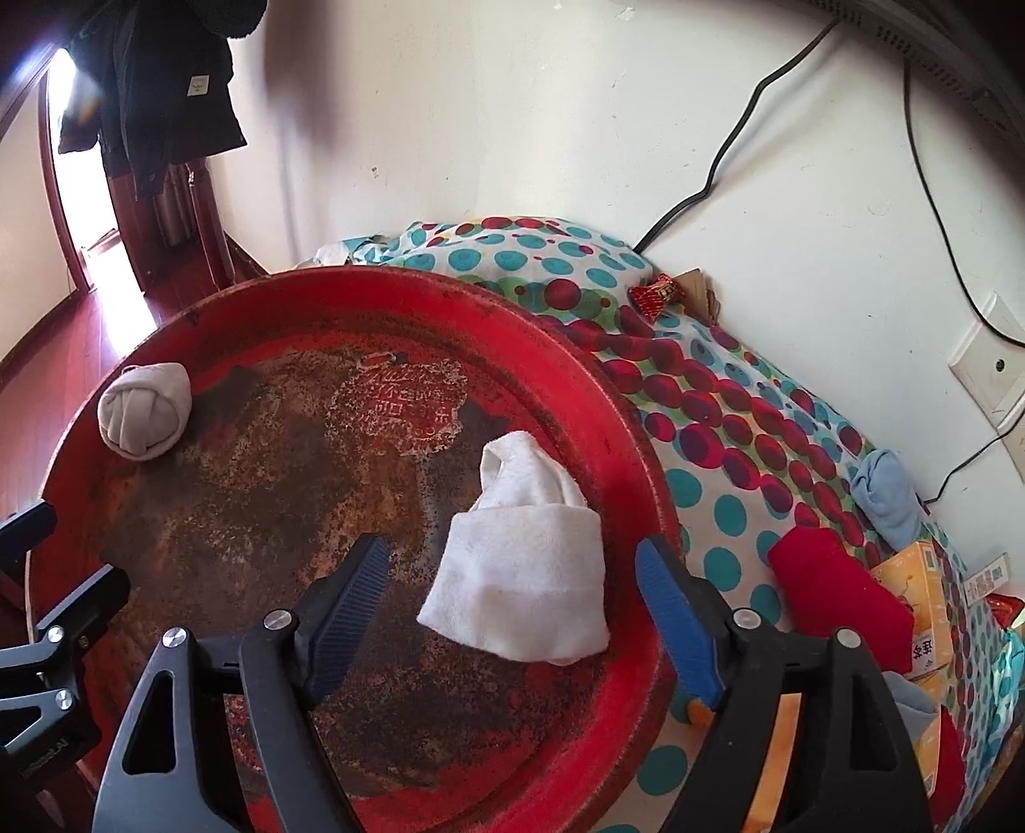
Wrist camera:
[request] Jaw opening for the white sock at pixel x=526, y=564? Use a full sentence.
[reply] A gripper closing on the white sock at pixel x=526, y=564 needs an opening of about 5.4 centimeters.
[request] Which one is less deep in the scene, the white sock at pixel x=526, y=564 or the dotted cloth at pixel x=717, y=398? Use a full sentence.
[reply] Out of the white sock at pixel x=526, y=564 and the dotted cloth at pixel x=717, y=398, closest to the camera is the white sock.
